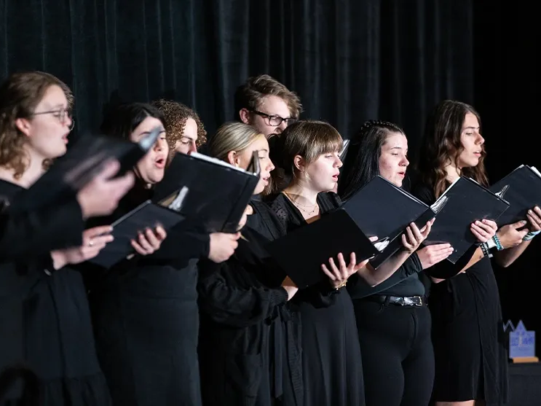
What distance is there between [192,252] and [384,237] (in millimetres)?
1154

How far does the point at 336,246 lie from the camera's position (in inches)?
213

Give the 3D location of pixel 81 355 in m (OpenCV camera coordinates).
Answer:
(-0.47, 0.38, 4.29)

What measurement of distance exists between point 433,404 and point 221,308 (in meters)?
2.06

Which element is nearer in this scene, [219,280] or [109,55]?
[219,280]

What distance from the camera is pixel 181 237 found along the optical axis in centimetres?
483

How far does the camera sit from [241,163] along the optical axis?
19.5 feet

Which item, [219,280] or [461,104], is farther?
[461,104]

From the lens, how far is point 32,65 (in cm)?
671

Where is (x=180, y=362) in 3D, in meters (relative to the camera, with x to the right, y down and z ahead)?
(-0.25, 0.45, 4.91)

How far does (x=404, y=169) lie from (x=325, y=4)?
2362 millimetres

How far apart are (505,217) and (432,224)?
24.4 inches

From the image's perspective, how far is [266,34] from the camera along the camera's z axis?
332 inches

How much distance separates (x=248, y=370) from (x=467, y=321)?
75.1 inches

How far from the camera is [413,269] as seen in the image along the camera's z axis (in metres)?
6.43

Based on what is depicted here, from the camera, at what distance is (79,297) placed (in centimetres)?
443

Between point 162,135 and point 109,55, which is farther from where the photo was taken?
point 109,55

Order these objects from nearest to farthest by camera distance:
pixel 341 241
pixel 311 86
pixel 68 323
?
1. pixel 68 323
2. pixel 341 241
3. pixel 311 86

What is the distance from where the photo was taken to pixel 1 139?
174 inches

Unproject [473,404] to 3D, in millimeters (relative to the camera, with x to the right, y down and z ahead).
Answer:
(844, 838, 7199)

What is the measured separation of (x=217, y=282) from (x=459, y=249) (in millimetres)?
1366

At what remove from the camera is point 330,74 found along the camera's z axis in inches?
358

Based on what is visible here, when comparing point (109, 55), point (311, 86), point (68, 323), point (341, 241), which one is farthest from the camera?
point (311, 86)
